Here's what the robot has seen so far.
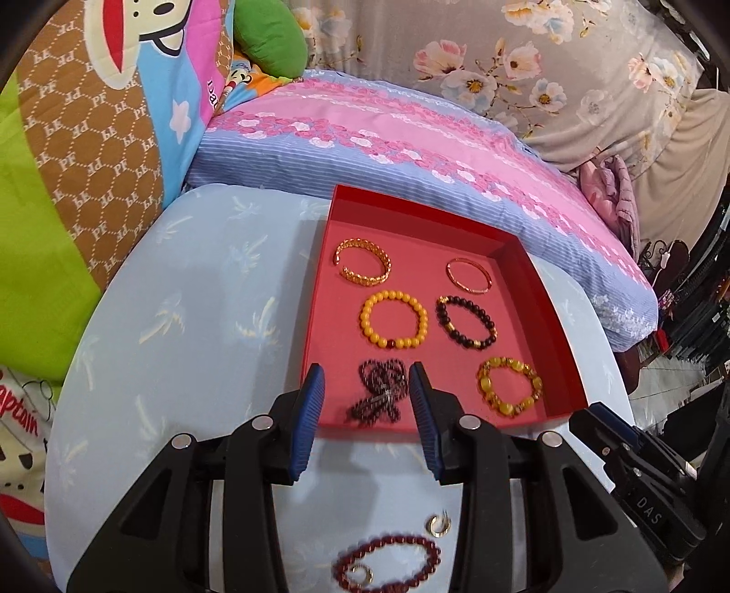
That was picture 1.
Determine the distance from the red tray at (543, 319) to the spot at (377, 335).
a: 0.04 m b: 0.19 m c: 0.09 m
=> b
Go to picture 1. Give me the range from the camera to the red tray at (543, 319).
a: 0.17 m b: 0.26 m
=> b
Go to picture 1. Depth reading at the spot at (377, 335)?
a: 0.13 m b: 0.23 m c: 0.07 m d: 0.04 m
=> b
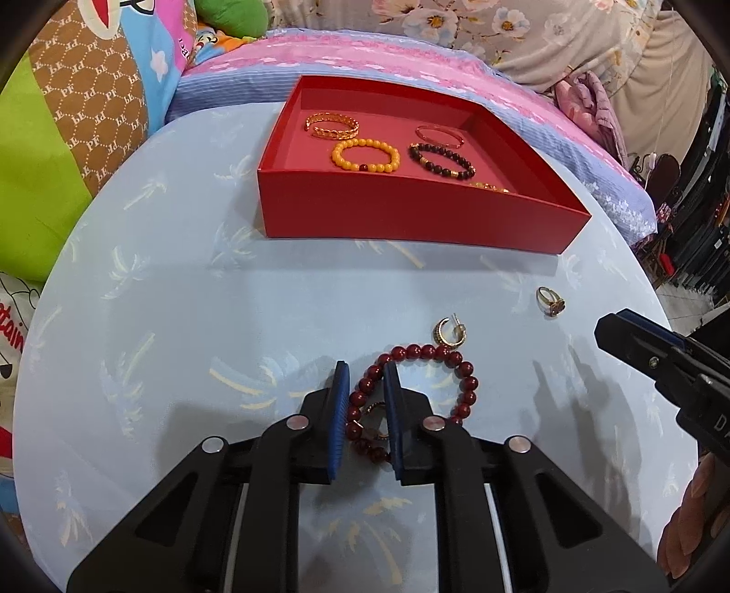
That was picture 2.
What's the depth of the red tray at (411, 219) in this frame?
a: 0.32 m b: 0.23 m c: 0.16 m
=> c
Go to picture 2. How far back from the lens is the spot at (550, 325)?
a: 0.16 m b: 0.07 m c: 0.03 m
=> a
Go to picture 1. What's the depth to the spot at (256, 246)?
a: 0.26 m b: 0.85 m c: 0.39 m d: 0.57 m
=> a
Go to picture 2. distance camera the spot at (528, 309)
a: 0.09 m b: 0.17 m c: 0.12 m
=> b
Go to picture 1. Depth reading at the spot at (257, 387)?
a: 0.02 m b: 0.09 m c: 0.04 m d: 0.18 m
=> d
